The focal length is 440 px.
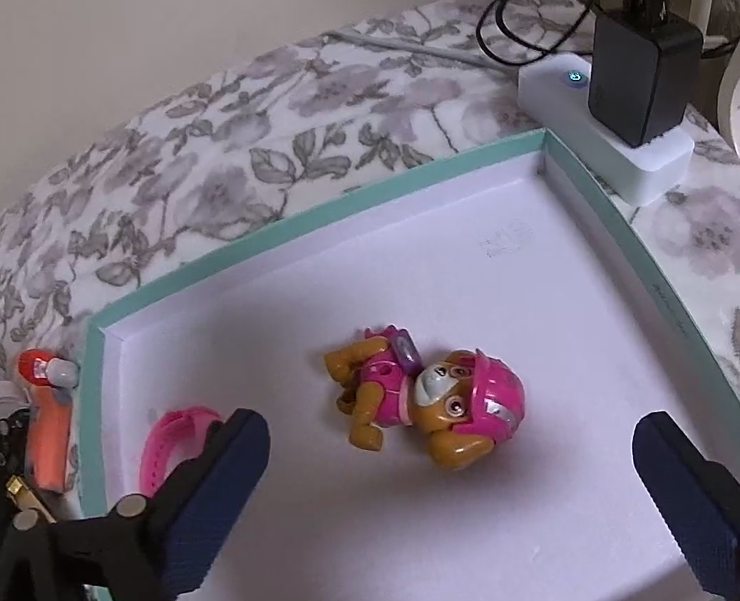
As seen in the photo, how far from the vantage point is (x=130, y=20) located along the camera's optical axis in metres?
0.355

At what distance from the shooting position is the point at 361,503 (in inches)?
6.67

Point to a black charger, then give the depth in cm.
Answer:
[643, 81], 14.9 cm

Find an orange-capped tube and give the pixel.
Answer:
[40,368]

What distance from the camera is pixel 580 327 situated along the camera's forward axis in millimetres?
177

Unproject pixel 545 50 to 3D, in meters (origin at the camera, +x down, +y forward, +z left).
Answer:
(-0.199, 0.286, -0.131)

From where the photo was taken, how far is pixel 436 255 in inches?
8.55

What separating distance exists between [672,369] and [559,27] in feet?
1.018

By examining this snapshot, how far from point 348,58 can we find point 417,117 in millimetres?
125

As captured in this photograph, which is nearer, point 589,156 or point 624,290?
point 624,290

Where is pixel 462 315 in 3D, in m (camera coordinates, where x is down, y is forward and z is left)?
(0.007, 0.198, -0.042)

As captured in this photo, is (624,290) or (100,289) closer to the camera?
(624,290)

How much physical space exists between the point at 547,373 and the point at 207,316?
184 millimetres

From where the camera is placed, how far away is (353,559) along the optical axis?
159mm

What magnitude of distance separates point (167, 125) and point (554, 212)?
37.3cm

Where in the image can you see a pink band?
(169, 449)

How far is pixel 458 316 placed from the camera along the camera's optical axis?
19.8 cm

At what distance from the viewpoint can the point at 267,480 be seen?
18.5cm

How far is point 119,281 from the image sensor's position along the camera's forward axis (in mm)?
285

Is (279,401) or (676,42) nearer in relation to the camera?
(676,42)
